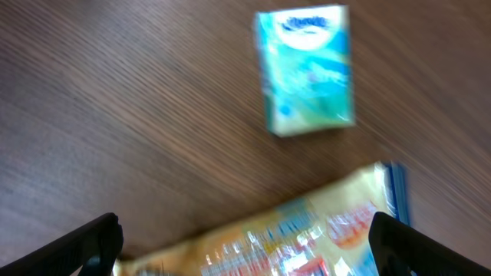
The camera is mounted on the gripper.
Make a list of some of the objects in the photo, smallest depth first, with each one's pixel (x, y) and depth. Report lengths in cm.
- light blue tissue pack: [304, 55]; 14.9 cm
- colorful plastic snack bag: [323, 231]; 17.8 cm

